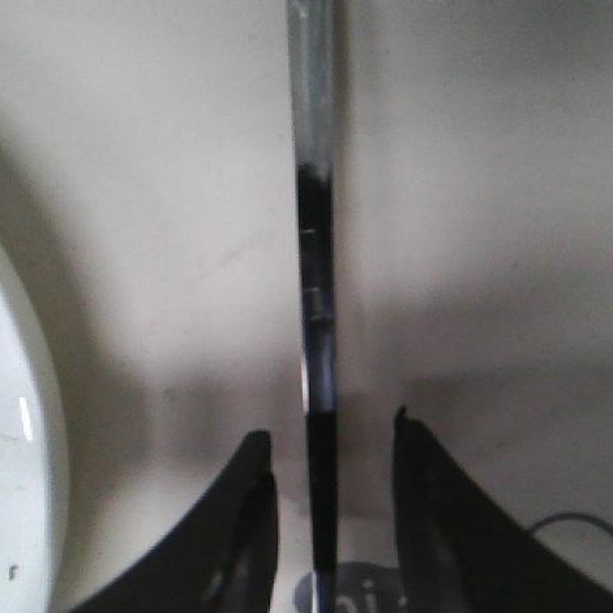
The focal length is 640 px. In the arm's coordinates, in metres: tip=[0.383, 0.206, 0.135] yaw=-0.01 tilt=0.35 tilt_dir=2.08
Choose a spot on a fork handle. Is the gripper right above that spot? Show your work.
Fork handle: at (317, 314)
Spot straight below the gripper: (351, 450)
Gap right in the picture: about -0.005 m
Gap up in the picture: about 0.028 m
Picture right, in the arm's axes = (cos(yaw), sin(yaw)) = (cos(-0.01), sin(-0.01)) = (1.000, -0.010)
Picture up, in the arm's axes = (-sin(yaw), cos(yaw)) = (0.010, 1.000)
Move = gap right * picture right + gap up * picture up = -0.005 * (1.000, -0.010) + 0.028 * (0.010, 1.000) = (-0.005, 0.028) m
Target = tip + move = (0.383, 0.206) + (-0.005, 0.028) = (0.378, 0.234) m
Length of the move = sqrt((-0.005)^2 + 0.028^2) = 0.028 m
Lined up (within 0.02 m)? 0.028 >= 0.02, so no
